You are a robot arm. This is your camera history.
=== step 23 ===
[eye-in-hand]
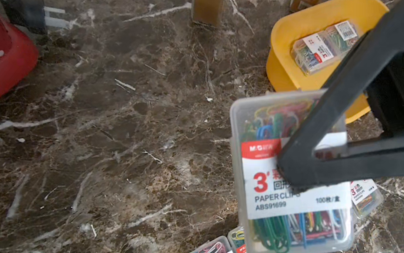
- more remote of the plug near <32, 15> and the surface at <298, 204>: plug near <32, 15>
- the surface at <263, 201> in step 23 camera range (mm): 118
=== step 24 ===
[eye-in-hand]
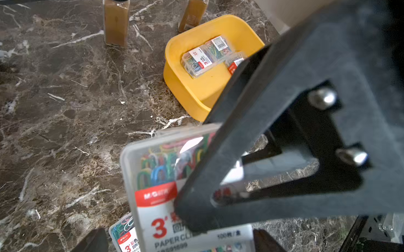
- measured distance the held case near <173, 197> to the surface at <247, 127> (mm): 39
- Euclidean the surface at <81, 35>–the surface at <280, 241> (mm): 525
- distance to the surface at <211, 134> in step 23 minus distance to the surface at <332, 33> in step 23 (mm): -64
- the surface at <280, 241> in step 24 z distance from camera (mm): 360
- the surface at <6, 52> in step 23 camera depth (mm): 344
